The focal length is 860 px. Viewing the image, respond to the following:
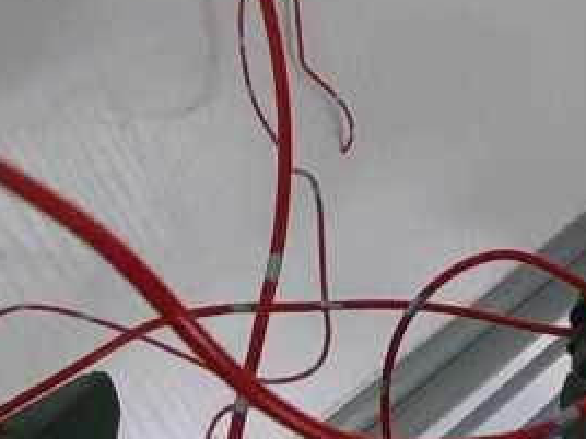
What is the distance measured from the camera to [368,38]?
285mm

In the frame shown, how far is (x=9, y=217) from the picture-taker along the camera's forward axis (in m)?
0.23

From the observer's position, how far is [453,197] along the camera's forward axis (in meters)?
0.32

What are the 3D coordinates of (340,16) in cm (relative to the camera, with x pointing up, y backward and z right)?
(6.4, -27.7, 1.5)

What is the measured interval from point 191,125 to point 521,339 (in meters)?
0.19

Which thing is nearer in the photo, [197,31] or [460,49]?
[197,31]

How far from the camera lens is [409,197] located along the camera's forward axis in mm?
312

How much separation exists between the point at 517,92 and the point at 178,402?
6.78 inches

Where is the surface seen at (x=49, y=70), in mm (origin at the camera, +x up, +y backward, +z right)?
(38, -231, -63)

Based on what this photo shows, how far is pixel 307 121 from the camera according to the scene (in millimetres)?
279

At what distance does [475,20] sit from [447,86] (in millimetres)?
25

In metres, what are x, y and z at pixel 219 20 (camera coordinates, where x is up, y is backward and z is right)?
(0.057, -0.254, -0.021)

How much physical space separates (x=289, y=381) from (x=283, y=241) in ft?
0.18

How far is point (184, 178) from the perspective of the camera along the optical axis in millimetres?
260

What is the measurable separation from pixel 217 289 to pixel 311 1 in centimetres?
9.4

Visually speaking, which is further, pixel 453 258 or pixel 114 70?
pixel 453 258

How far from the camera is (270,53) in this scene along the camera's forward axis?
0.27 m

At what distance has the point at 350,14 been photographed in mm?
279

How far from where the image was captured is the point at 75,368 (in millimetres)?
254

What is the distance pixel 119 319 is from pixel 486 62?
16.2 cm
